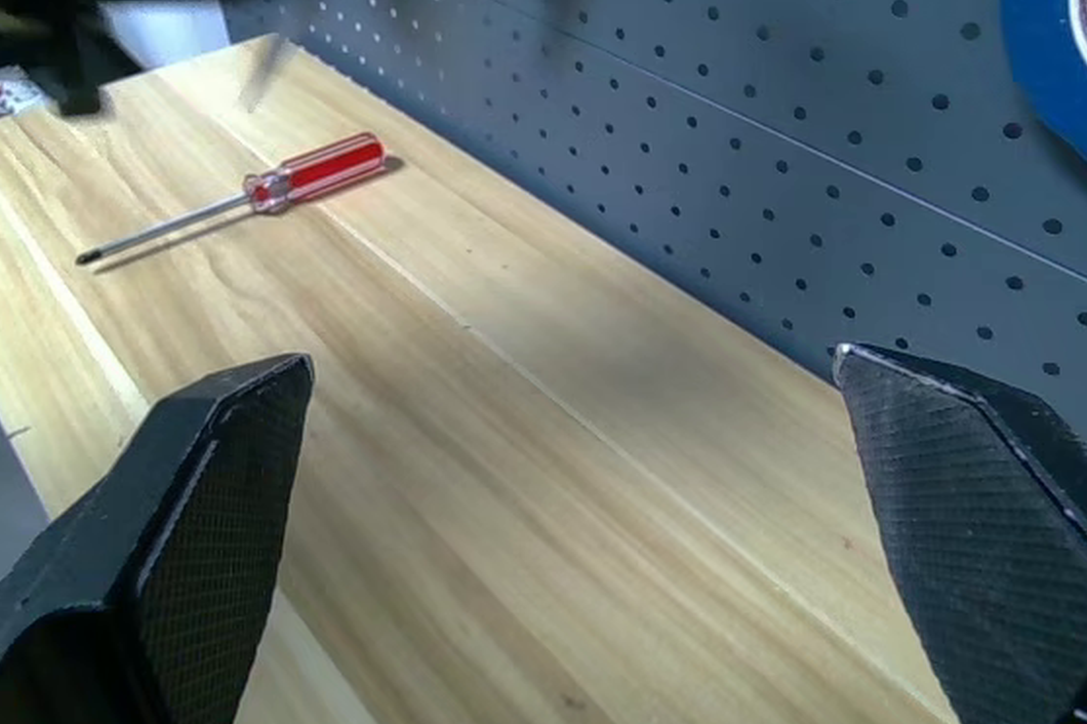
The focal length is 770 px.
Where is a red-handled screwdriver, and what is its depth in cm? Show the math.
Location: (315, 174)
Opposite edges: (76, 261), (382, 149)
Apparent size = √((382 - 76)² + (261 - 149)²) = 326 px
Physical size ≈ 18.1 cm
Depth = focal length · physical size / apparent size = 770 · 18.1 / 326 = 42.8 cm
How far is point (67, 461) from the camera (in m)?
0.31
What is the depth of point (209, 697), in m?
0.07
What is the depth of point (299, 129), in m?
0.51
